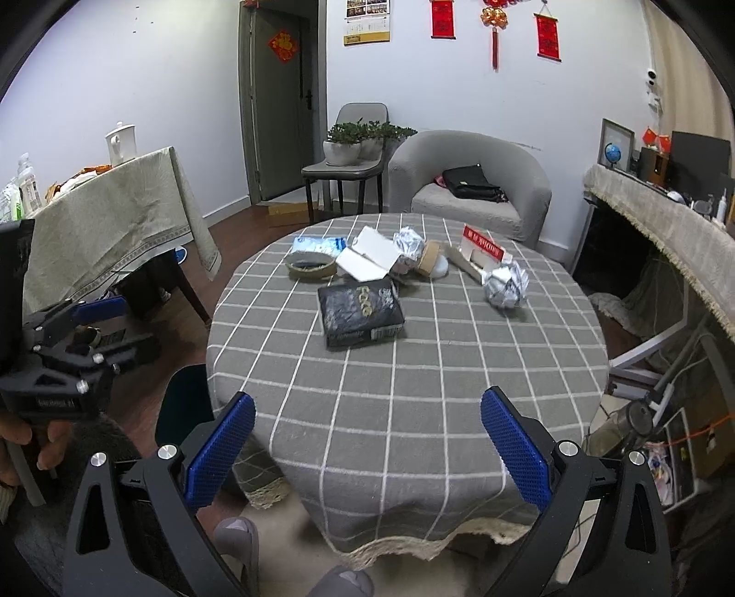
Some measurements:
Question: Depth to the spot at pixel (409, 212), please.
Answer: about 117.6cm

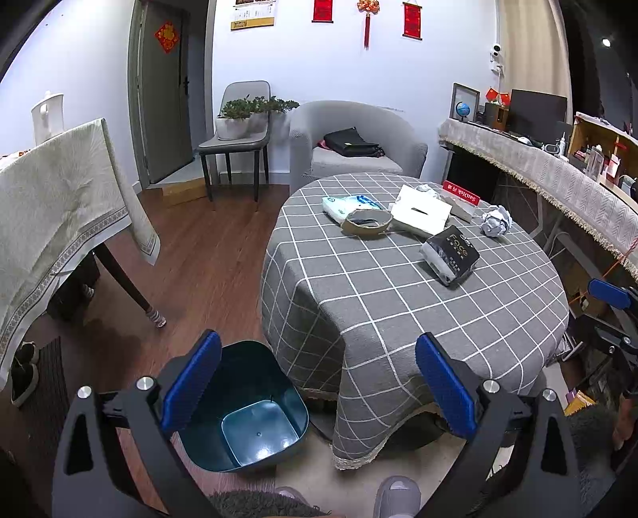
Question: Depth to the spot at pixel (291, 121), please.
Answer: about 109.2cm

